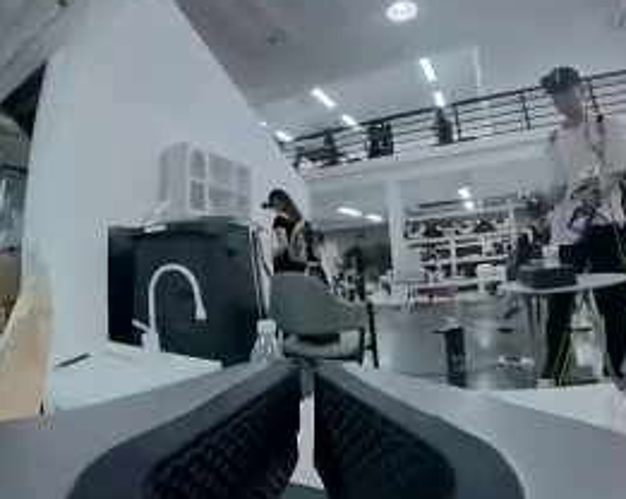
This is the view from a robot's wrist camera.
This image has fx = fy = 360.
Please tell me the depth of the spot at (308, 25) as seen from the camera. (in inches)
209.1
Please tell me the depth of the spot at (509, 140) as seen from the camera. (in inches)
205.5
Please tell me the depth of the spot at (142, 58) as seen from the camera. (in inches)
100.3
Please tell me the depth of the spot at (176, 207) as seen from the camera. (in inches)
109.0
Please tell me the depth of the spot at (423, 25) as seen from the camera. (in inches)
206.3
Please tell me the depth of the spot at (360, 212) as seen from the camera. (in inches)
254.9
